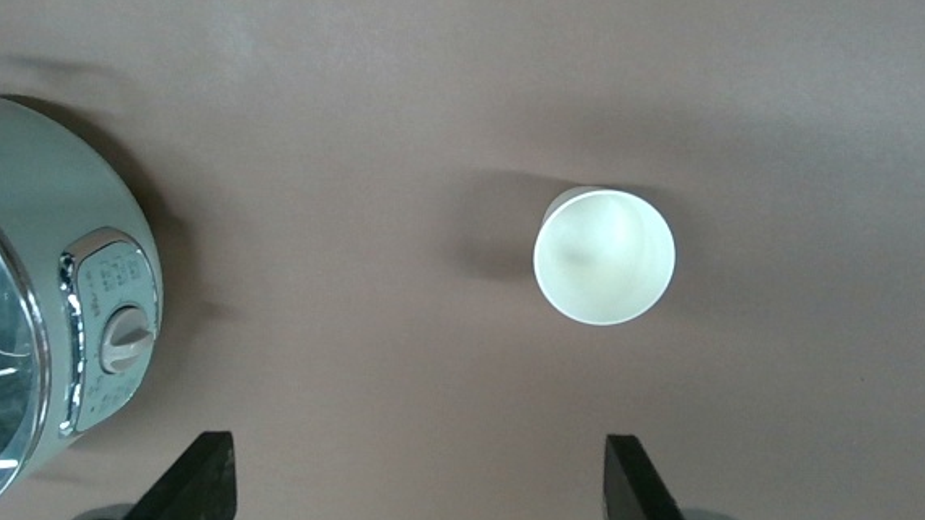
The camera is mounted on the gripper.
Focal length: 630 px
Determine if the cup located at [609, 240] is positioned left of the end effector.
No.
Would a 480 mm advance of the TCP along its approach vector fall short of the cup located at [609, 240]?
No.
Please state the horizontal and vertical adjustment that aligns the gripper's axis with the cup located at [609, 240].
Right 110 mm, up 33 mm.
